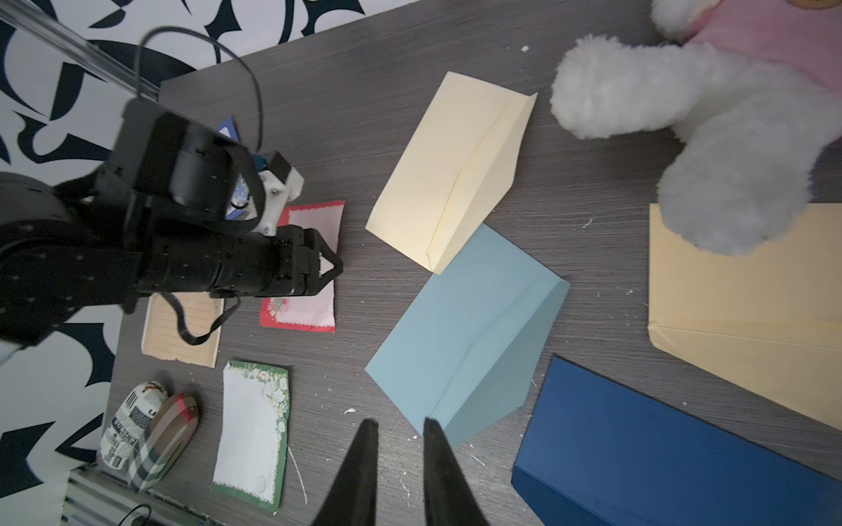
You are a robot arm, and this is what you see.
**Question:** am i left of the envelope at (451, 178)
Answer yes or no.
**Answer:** Yes

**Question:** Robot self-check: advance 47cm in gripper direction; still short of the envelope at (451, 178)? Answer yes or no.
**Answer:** No

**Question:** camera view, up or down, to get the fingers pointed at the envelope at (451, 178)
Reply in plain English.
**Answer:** Move up in the image.

